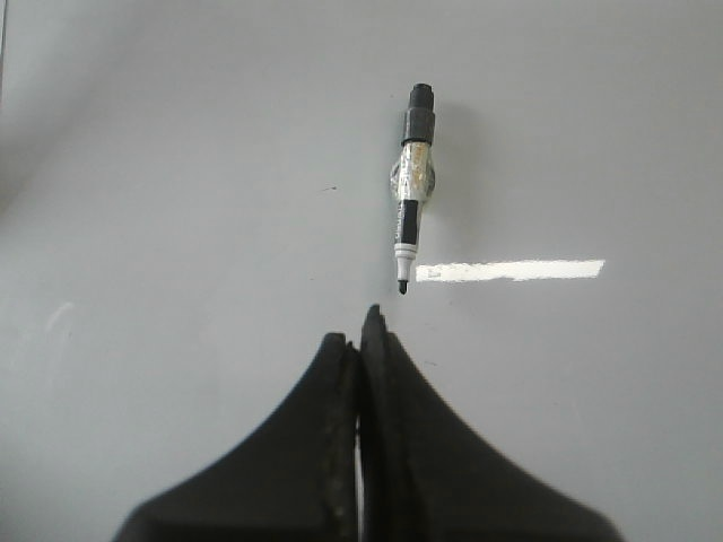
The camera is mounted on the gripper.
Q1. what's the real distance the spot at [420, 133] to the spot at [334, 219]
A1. 3.1in

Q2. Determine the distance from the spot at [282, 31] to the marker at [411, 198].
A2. 6.1in

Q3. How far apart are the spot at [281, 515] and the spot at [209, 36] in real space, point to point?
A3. 15.4in

